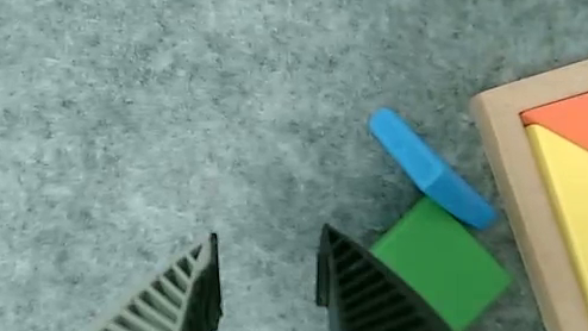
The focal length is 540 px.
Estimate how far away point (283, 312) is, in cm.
16.8
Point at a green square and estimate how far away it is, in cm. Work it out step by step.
Pixel: (429, 248)
Endpoints: (400, 221), (485, 306)
Apparent span = √((485 - 400)² + (306 - 221)²) = 120 px
Actual span ≈ 3.5 cm
Depth = focal length · actual span / apparent span = 540 · 3.5 / 120 = 15.8 cm
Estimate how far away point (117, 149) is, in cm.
17.0
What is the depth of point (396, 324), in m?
0.096
